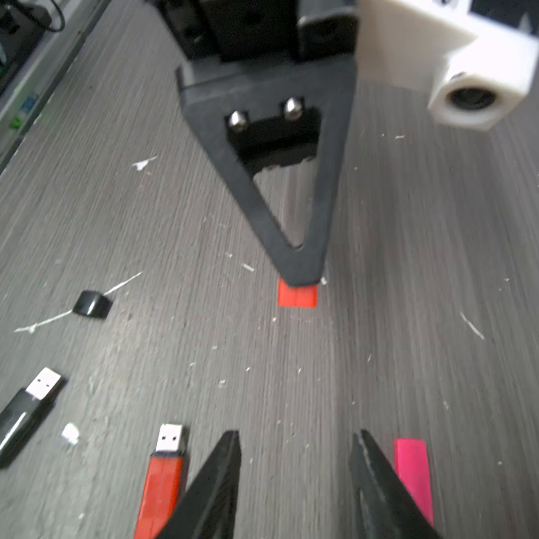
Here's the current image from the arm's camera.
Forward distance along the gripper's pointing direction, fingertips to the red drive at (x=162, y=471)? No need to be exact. 4 centimetres.
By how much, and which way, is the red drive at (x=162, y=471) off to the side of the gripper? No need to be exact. 8 centimetres to the left.
